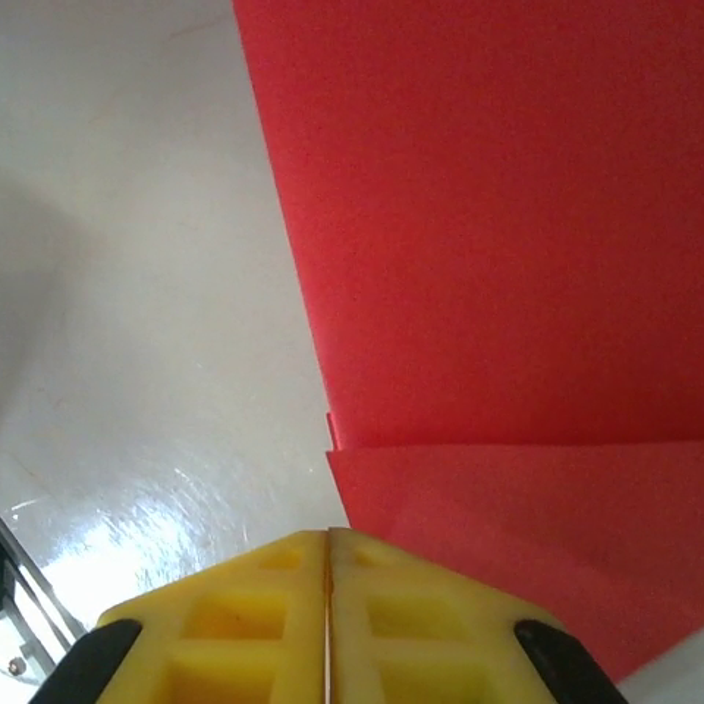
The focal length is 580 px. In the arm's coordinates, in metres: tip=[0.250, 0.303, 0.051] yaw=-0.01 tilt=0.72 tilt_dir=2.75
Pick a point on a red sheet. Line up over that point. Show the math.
Red sheet: at (536, 194)
Where the gripper would land: (432, 486)
Offset right in the picture ≈ 0.017 m
Offset up in the picture ≈ 0.058 m
Picture right, in the arm's axes = (cos(yaw), sin(yaw)) = (cos(-0.01), sin(-0.01)) = (1.000, -0.010)
Picture up, in the arm's axes = (-sin(yaw), cos(yaw)) = (0.010, 1.000)
Move = offset right × picture right + offset up × picture up = 0.017 × (1.000, -0.010) + 0.058 × (0.010, 1.000) = (0.018, 0.058) m
Goal = tip + move = (0.250, 0.303) + (0.018, 0.058) = (0.268, 0.361) m
Distance to move = √(0.018² + 0.058²) = 0.061 m
Already lined up (within 0.02 m)? 0.061 ≥ 0.02, so no
